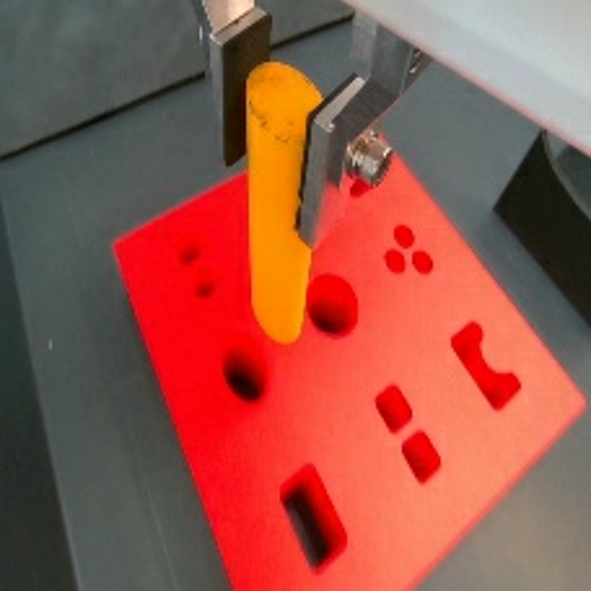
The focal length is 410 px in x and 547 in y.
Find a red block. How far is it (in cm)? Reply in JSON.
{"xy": [343, 382], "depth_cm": 25.2}
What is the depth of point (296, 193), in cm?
13.8
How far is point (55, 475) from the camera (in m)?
0.269
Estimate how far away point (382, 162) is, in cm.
10.9
